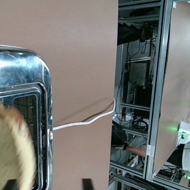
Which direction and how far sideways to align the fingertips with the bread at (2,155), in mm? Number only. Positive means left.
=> 50
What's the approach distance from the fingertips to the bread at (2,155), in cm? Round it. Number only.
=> 5
